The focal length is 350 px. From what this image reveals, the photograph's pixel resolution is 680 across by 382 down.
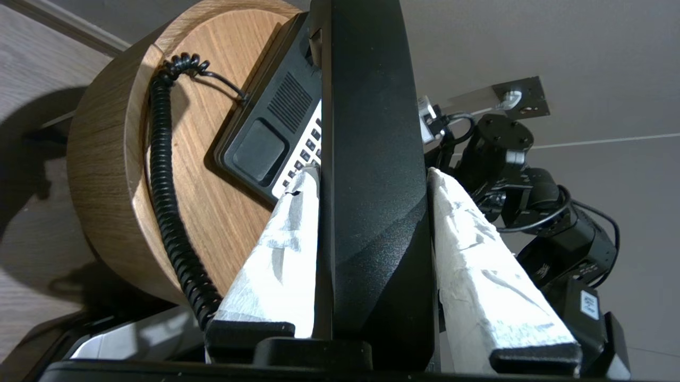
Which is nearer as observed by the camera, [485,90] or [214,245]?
[214,245]

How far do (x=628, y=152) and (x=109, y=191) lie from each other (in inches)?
38.25

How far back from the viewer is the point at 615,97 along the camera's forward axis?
0.686m

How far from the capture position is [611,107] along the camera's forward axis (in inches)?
28.24

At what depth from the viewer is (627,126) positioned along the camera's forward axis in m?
0.768

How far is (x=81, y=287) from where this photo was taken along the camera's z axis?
2.537 ft

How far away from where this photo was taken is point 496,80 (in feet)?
2.319

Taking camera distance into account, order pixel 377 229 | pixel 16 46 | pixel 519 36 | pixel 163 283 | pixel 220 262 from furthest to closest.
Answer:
1. pixel 16 46
2. pixel 519 36
3. pixel 220 262
4. pixel 163 283
5. pixel 377 229

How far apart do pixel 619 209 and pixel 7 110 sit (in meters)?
1.260

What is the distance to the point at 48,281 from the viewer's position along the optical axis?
0.725m

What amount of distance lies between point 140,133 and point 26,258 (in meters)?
0.648

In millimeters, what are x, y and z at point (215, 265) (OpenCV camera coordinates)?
(-131, 72, 354)

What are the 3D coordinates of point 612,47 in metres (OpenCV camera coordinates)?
(0.447, -0.245, 0.570)

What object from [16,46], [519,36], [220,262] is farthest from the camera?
[16,46]

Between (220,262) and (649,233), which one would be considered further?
(649,233)

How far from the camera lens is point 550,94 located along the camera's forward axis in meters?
0.713

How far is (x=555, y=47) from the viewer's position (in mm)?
588

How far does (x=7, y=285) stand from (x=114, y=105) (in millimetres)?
654

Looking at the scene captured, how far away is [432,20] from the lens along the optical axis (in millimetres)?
568

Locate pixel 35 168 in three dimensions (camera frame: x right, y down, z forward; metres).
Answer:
(-0.629, -0.055, 0.699)

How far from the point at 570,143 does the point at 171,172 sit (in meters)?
0.936

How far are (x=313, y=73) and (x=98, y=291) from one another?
0.765 meters

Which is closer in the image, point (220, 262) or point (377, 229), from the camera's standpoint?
point (377, 229)
